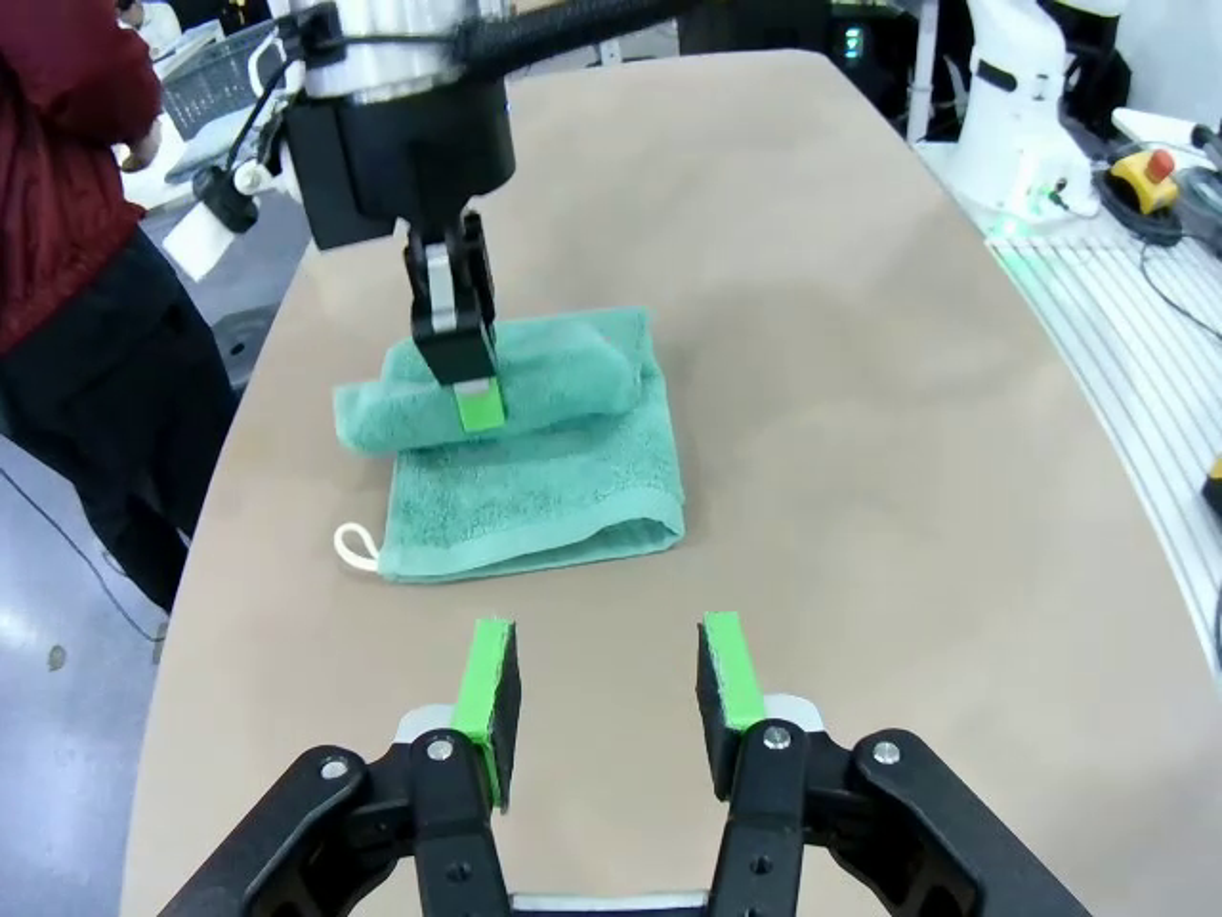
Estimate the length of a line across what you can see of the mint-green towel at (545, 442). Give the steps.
Physical size ~ 16.7 cm
Edge pixels: (393, 468), (668, 422)
Apparent size = sqrt((668 - 393)**2 + (468 - 422)**2) = 279 px
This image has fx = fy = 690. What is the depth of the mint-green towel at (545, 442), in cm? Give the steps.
Depth = focal length * physical size / apparent size = 690 * 16.7 / 279 = 41.3 cm
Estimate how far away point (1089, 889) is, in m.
0.213
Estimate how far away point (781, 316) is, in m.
0.456
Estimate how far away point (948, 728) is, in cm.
27.7
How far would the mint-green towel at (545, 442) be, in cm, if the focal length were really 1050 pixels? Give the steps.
Depth = focal length * physical size / apparent size = 1050 * 16.7 / 279 = 62.8 cm
